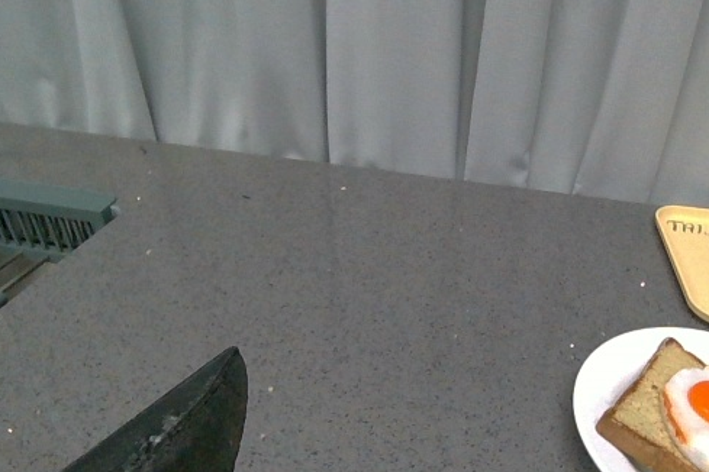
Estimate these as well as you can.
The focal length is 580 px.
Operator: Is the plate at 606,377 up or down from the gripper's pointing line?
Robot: down
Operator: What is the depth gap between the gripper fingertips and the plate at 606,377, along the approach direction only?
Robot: about 25.6 centimetres
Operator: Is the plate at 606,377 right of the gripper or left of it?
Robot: right
